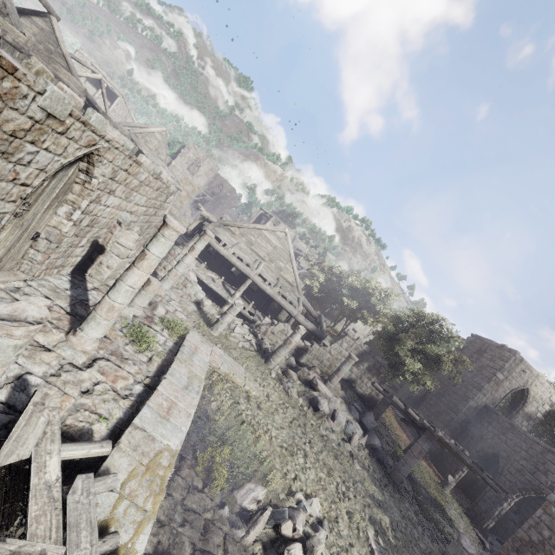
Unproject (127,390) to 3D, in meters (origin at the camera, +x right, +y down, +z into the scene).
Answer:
(-3.71, 2.81, 6.89)

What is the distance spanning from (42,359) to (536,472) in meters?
25.0

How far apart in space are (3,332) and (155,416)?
3.96m

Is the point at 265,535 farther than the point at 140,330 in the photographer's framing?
No

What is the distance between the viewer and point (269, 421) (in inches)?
426

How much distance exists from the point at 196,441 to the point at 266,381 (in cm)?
594

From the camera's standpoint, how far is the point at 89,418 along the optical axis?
5613 mm

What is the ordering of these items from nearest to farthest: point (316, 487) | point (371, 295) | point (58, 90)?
point (58, 90) → point (316, 487) → point (371, 295)

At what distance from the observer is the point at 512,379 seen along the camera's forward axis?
21.2 metres

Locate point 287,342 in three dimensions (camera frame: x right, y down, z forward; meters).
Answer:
(0.53, 3.45, 14.82)

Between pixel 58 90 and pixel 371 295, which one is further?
pixel 371 295

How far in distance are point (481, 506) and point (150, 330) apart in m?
22.5

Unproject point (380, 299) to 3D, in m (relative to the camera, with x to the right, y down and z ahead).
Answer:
(11.65, 2.51, 31.45)

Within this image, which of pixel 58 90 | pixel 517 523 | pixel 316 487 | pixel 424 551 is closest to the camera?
pixel 58 90

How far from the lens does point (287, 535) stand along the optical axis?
688 centimetres

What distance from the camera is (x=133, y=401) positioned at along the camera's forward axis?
671 cm

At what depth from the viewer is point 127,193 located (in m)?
9.38

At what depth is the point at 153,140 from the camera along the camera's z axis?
30656 millimetres

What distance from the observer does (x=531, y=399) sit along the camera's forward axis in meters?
21.7

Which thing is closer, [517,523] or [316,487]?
[316,487]

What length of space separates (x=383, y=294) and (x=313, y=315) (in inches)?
496

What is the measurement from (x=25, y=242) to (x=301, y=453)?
10958 millimetres

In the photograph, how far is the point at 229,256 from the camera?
61.8 feet
